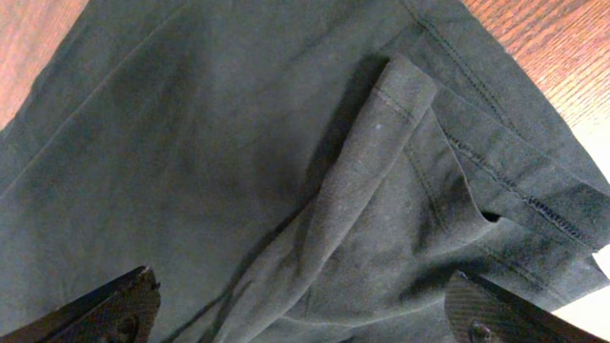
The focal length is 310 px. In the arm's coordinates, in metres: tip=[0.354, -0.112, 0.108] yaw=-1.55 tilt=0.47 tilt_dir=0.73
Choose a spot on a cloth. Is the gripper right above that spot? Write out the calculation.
Cloth: at (310, 152)
Going straight down, the gripper lands at: (355, 214)
Offset right in the image ≈ -0.033 m
Offset up in the image ≈ 0.038 m
Image right, in the arm's axes = (cos(yaw), sin(yaw)) = (cos(-1.55), sin(-1.55)) = (0.021, -1.000)
Image up, in the arm's axes = (-sin(yaw), cos(yaw)) = (1.000, 0.021)
Move = offset right · image right + offset up · image up = -0.033 · (0.021, -1.000) + 0.038 · (1.000, 0.021) = (0.037, 0.034) m
New position = tip + move = (0.354, -0.112) + (0.037, 0.034) = (0.391, -0.078) m
Length of the move = √(0.037² + 0.034²) = 0.050 m
Lined up (within 0.02 m)? 0.050 ≥ 0.02, so no
